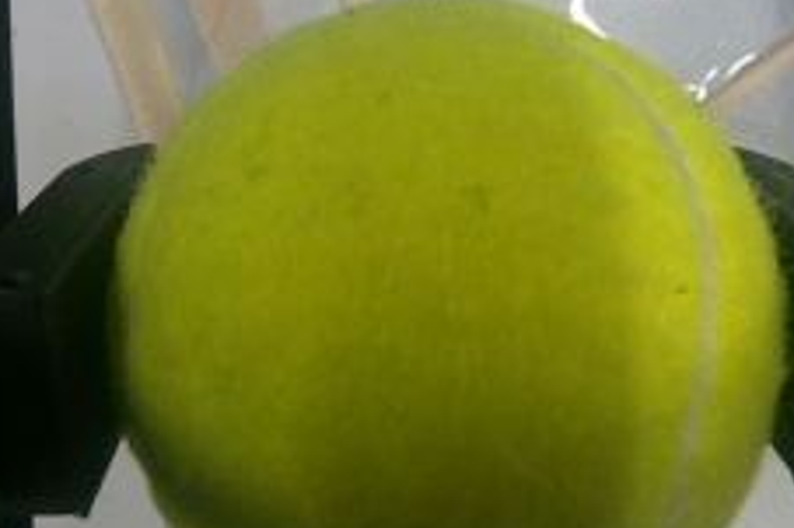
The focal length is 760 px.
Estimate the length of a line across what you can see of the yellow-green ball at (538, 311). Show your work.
True size ≈ 6.5 cm
Endpoints: (120, 311), (781, 311)
Apparent size = 781 - 120 = 661 px
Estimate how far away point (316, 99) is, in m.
0.074
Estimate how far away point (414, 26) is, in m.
0.078
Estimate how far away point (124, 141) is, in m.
0.301
